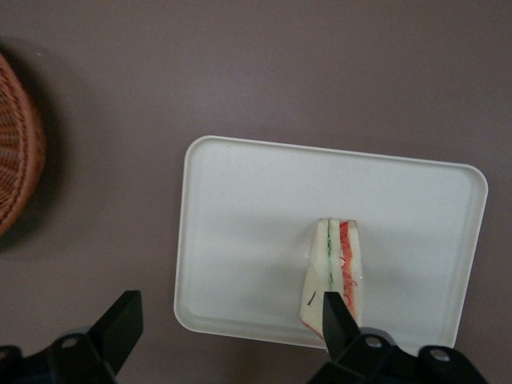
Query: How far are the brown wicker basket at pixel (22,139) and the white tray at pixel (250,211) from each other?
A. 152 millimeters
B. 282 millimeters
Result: B.
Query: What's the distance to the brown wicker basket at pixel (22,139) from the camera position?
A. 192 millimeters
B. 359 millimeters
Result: B.
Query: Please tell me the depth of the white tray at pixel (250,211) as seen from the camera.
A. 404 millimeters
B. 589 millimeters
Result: A.
